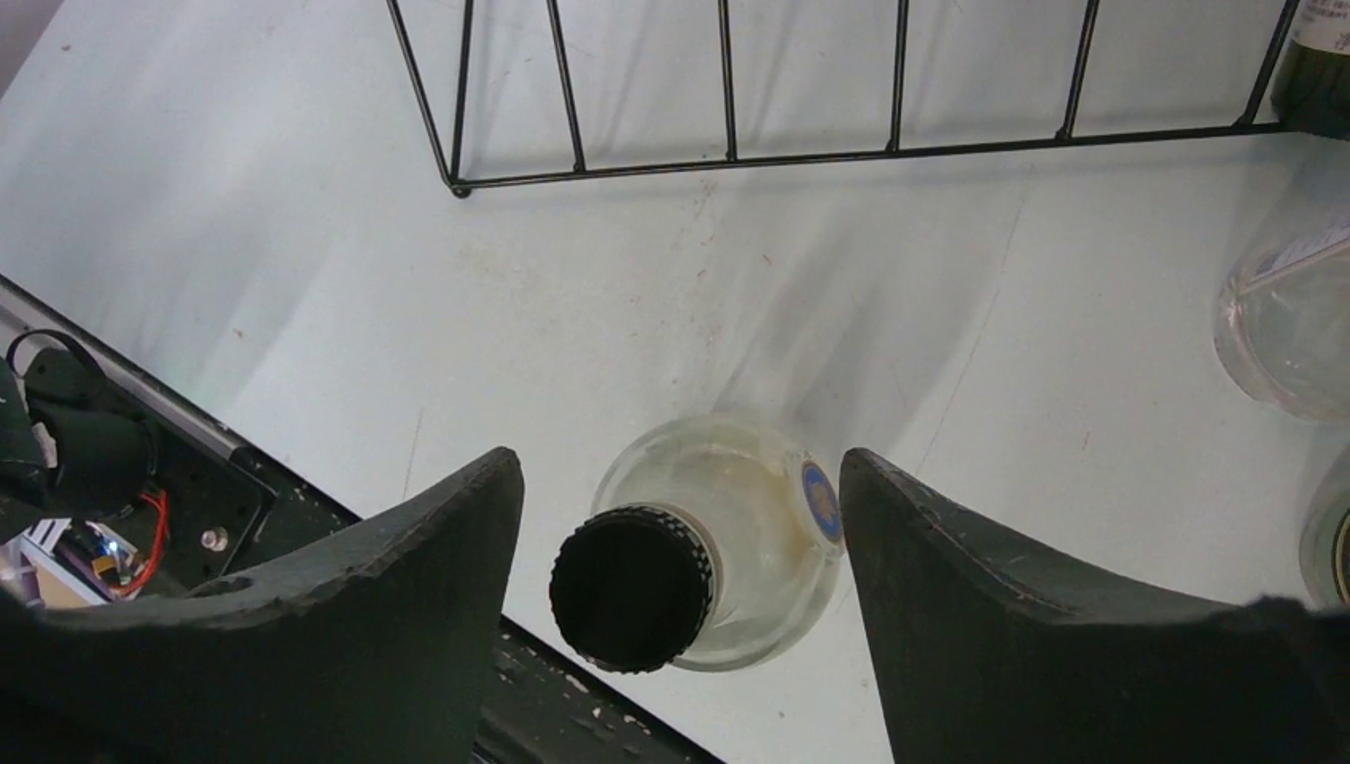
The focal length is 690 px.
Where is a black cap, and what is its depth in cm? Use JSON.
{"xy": [631, 588], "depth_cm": 11.7}
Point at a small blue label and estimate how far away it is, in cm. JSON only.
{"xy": [812, 478], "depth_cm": 22.6}
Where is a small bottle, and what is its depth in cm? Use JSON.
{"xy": [696, 569], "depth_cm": 11.7}
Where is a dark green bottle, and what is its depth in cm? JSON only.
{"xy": [1309, 99], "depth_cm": 31.1}
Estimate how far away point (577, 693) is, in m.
0.36
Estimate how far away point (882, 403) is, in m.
0.36
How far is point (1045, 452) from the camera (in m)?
0.34
